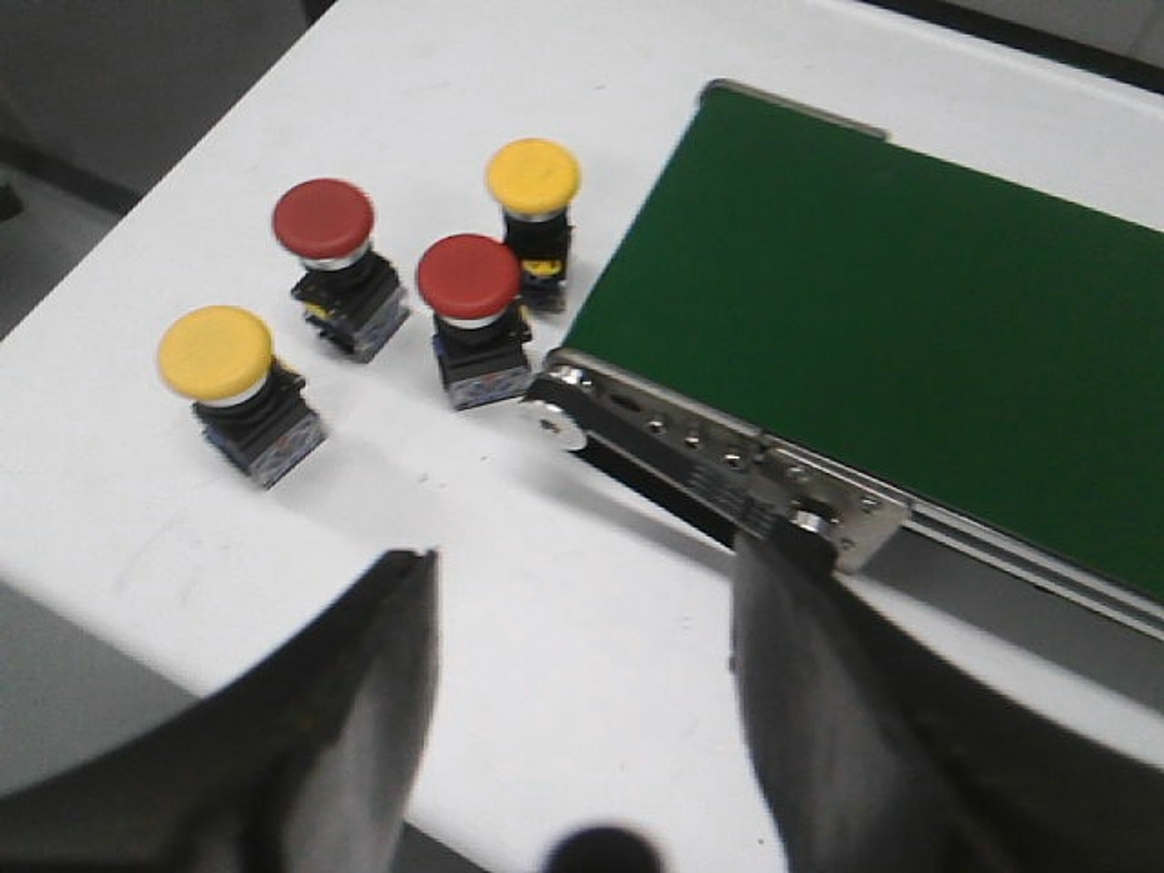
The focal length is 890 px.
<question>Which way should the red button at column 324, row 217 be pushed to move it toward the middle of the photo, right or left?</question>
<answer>Right.</answer>
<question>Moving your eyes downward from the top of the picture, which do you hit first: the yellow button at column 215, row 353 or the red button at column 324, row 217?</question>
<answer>The red button.</answer>
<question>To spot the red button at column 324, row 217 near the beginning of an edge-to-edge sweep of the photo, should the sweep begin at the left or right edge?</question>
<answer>Left.</answer>
